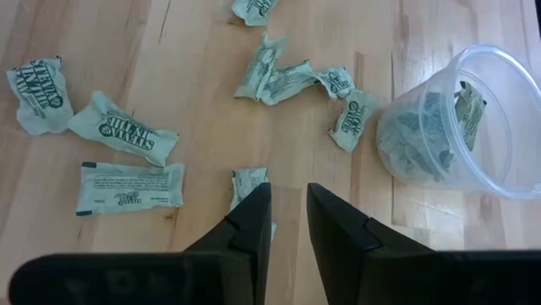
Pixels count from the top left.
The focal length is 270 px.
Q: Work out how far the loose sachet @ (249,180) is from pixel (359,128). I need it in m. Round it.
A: 0.11 meters.
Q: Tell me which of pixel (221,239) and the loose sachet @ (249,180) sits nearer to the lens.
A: Pixel (221,239).
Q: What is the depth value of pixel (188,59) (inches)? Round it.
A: 8 inches.
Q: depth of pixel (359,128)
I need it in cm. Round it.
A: 23 centimeters.
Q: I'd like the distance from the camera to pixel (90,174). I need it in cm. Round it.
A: 16 centimeters.
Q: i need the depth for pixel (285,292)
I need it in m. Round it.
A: 0.19 meters.
